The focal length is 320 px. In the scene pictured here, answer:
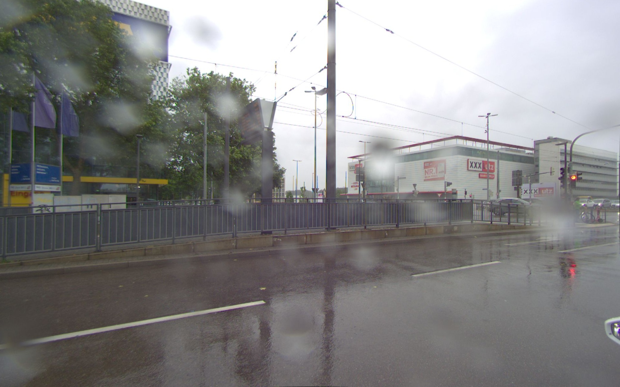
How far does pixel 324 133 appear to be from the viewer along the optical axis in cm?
1006

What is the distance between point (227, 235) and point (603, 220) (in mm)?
24173

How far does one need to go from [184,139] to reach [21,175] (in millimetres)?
15132

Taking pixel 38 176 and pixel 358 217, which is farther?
pixel 38 176

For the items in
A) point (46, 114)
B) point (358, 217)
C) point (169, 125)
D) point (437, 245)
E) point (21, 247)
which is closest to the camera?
point (21, 247)

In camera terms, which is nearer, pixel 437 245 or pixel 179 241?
pixel 179 241

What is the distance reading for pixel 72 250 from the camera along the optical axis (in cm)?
637

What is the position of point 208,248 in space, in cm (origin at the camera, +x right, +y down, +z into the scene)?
(-246, 121, 752)

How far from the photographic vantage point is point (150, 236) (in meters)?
6.97

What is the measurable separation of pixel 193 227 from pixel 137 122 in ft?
86.2

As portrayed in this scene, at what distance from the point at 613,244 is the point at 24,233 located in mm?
15341

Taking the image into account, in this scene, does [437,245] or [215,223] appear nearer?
[215,223]

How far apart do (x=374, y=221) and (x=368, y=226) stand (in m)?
0.32

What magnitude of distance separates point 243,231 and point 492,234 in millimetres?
9606

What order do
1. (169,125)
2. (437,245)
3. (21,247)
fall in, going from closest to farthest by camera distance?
(21,247)
(437,245)
(169,125)

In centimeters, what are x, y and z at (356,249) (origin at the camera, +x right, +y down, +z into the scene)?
(134, 157, 965)

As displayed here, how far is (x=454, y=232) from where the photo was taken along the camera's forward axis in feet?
38.2

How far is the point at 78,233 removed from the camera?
6.32 metres

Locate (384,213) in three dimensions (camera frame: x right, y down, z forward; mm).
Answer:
(2431, 571, 10666)

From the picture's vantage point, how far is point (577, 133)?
2021 cm

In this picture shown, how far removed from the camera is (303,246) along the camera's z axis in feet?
27.1

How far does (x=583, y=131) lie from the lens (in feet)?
65.4

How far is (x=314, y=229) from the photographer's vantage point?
9274 millimetres
